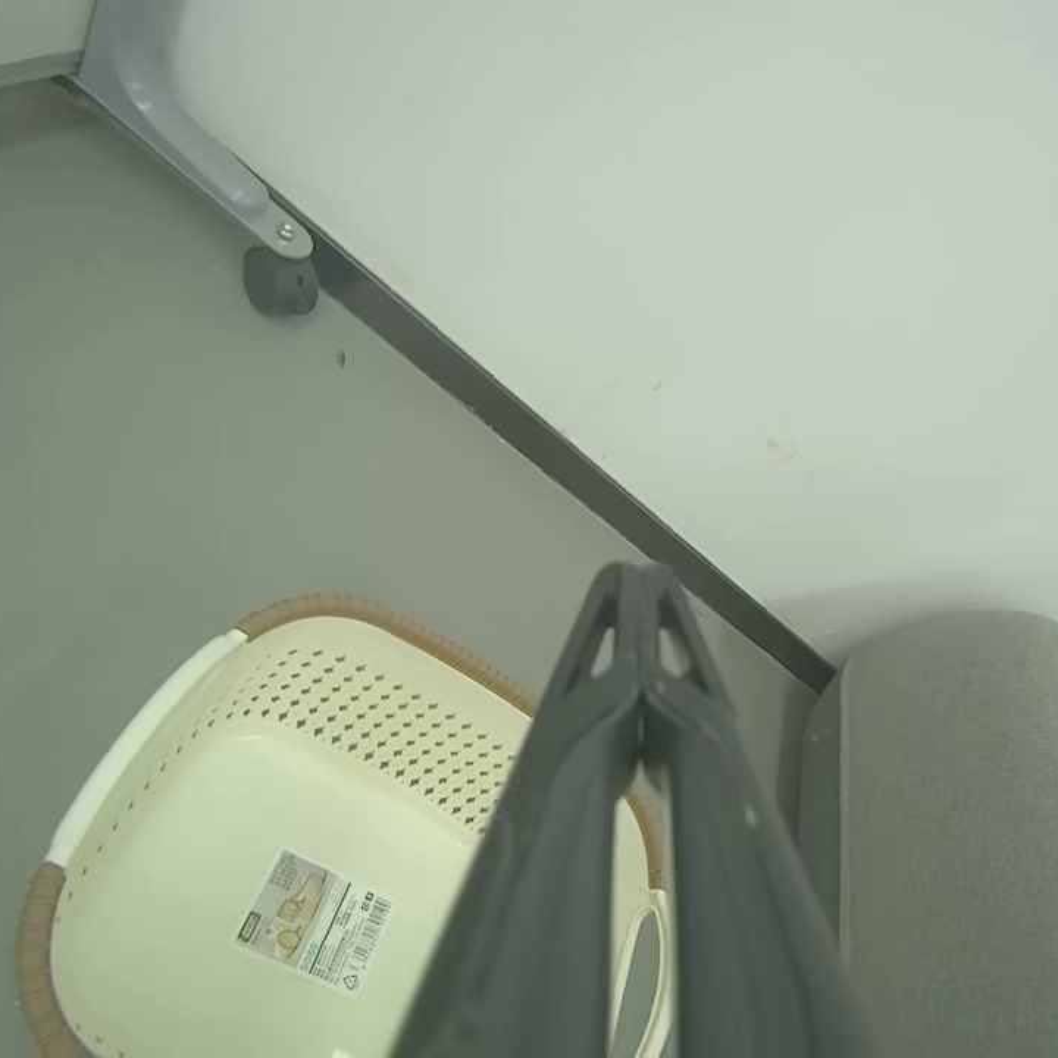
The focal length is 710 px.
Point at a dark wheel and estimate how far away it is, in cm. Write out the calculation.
Location: (282, 281)
Edge pixels: (244, 281), (316, 281)
Size in pixels = 316 - 244 = 72 px
Actual size ≈ 6.1 cm
Depth = focal length · actual size / size in pixels = 710 · 6.1 / 72 = 60.2 cm
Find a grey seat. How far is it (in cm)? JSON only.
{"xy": [1001, 773], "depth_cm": 59.0}
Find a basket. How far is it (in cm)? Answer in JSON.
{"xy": [263, 847], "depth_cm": 44.6}
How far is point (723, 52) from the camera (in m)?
0.49
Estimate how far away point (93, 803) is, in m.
0.26
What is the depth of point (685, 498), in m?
0.76
